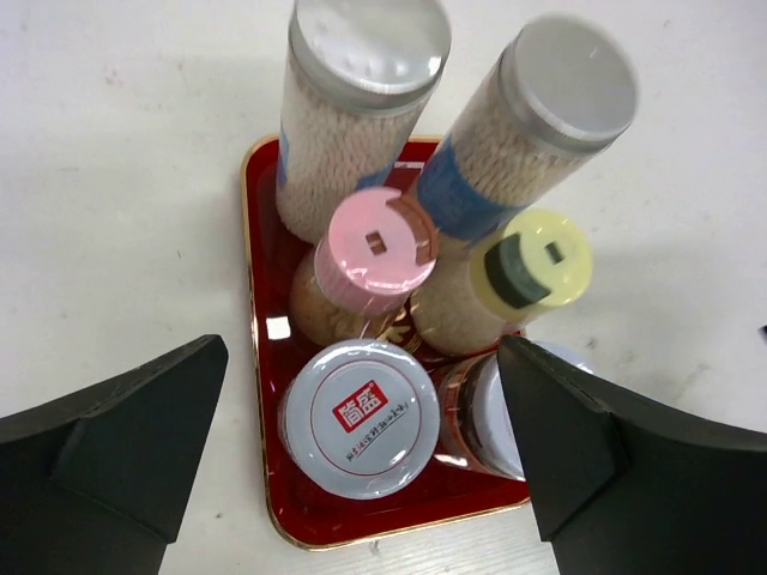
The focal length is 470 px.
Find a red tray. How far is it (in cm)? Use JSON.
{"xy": [315, 520], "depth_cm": 25.3}
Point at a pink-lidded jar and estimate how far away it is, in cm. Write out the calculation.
Location: (376, 252)
Endpoints: (320, 241), (406, 299)
Span in the image = √((406 − 320)² + (299 − 241)²) = 104 px
Real span ≈ 4.2 cm
Depth = focal length × real span ÷ span in the image = 470 × 4.2 ÷ 104 = 19.0 cm
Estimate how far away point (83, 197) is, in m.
0.271
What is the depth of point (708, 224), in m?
0.391
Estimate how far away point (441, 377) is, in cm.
26.1
